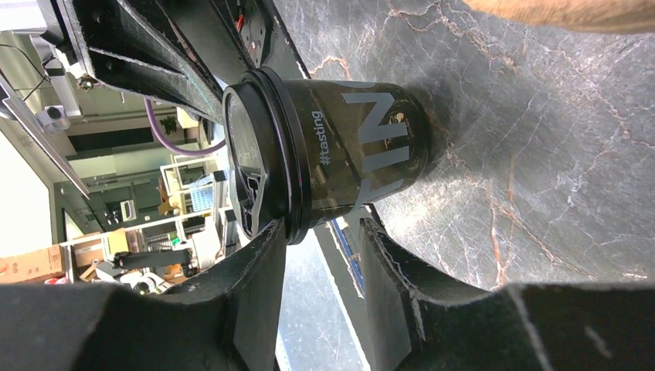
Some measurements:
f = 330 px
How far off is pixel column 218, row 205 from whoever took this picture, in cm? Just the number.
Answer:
88.3
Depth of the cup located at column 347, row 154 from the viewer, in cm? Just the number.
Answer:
15.0
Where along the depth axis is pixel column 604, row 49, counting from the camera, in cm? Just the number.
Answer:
11.2
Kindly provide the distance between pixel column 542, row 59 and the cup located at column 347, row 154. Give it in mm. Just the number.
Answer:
85
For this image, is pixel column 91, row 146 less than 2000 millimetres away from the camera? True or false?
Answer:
false
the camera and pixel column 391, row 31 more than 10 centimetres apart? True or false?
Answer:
true
